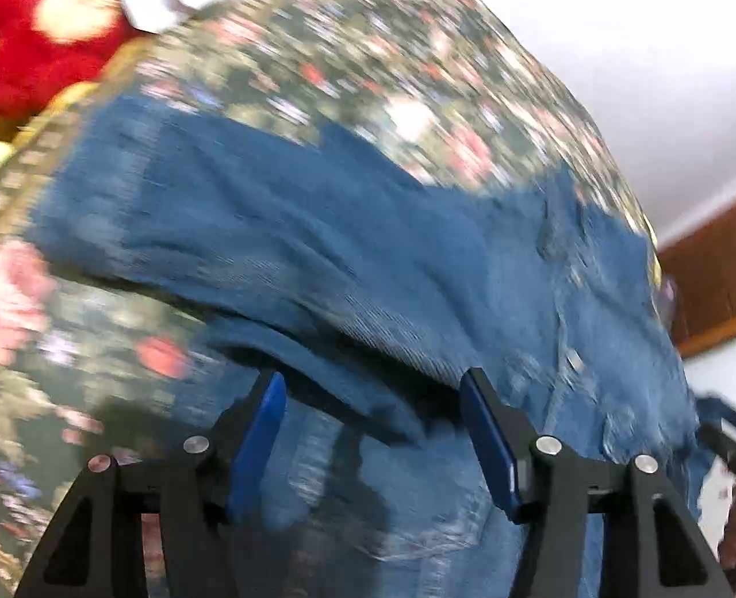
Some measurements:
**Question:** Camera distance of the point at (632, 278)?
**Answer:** ~0.312 metres.

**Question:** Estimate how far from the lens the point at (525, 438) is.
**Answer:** ~0.078 metres.

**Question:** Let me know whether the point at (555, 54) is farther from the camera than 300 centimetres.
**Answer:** No.

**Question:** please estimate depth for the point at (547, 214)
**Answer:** ~0.285 metres.

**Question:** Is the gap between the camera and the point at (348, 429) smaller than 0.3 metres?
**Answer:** Yes.

